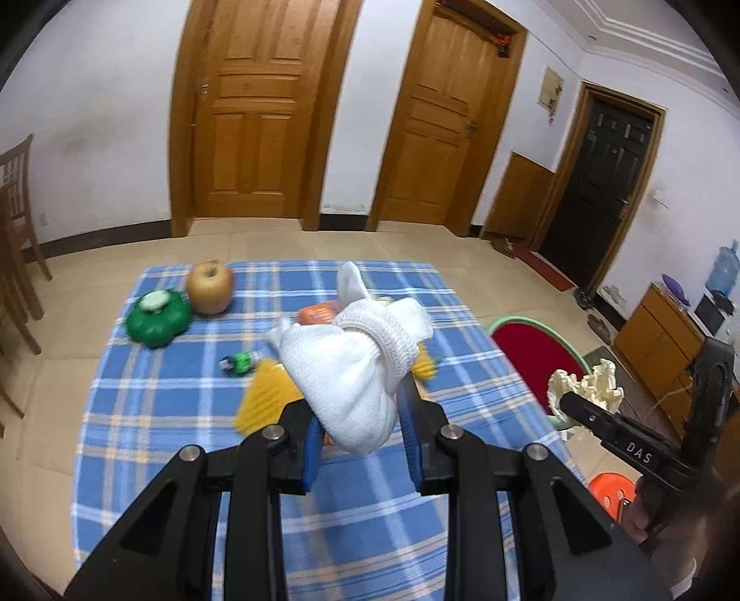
> What's the camera depth reading for the plaid table at (162, 416)?
I'd estimate 20.6 cm.
> Depth check: which is nearer the camera, pixel (423, 130) or pixel (394, 450)?
Pixel (394, 450) is nearer.
> I wonder if pixel (230, 321) is further away from the camera than pixel (328, 291). Answer yes or no.
No
> Estimate the distance between the camera and pixel (200, 159).
Pixel (200, 159) sits about 145.6 cm away.
> Work out how far pixel (428, 86) is from the camera's viewpoint.
Maybe 156.6 cm.
> How far would I have to move to get from the plaid table at (162, 416) to pixel (350, 66) in a straight line?
Around 176.7 cm.
